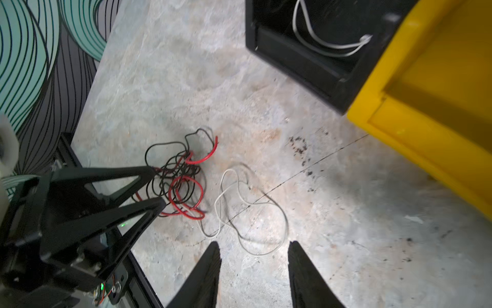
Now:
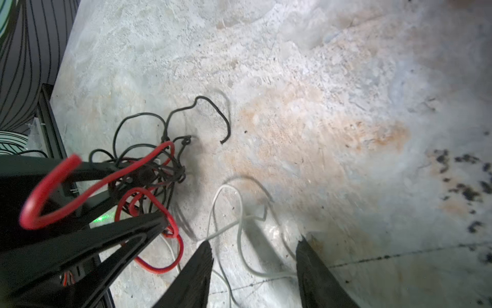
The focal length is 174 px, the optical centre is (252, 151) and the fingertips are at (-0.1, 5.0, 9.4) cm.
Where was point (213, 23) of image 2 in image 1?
[195, 88]
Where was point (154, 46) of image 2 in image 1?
[159, 101]
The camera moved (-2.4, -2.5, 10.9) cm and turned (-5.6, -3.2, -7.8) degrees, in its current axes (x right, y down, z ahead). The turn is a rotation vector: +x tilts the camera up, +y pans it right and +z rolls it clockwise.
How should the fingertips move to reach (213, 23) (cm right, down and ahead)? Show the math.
Match in image 1: (195, 88)
Lens distortion: small
Corrected for the turn = (195, 88) rotated by (5.6, 3.2, 7.8) degrees = (214, 62)
Disparity in y = 62 - 23 = 39 px
Pixels from centre = 62 - 151 = -89 px
Depth = (focal length * move down - pixels from centre * move ahead) / disparity = (174 * (-2.5) - (-89) * 10.9) / 39 = (-435 - (-970.1)) / 39 = 535.1 / 39 = 13.7 cm
Right of the camera: about -3.2 cm
Down from the camera: about -9.5 cm
From the fingertips = (right, down, depth) - fingertips = (-3.2, -9.5, 13.7) - (-0.1, 5.0, 9.4) = (-3.1, -14.5, 4.3) cm
Between the fingers? no
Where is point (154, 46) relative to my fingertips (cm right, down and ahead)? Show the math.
Match in image 1: (159, 101)
Lens distortion: small
Corrected for the turn = (159, 101) rotated by (5.6, 3.2, 7.8) degrees = (177, 72)
Disparity in y = 72 - 46 = 26 px
Pixels from centre = 72 - 151 = -79 px
Depth = (focal length * move down - pixels from centre * move ahead) / disparity = (174 * (-2.5) - (-79) * 10.9) / 26 = (-435 - (-861.1)) / 26 = 426.1 / 26 = 16.4 cm
Right of the camera: about -9.4 cm
Down from the camera: about -9.4 cm
From the fingertips = (right, down, depth) - fingertips = (-9.4, -9.4, 16.4) - (-0.1, 5.0, 9.4) = (-9.3, -14.4, 7.0) cm
Between the fingers? no
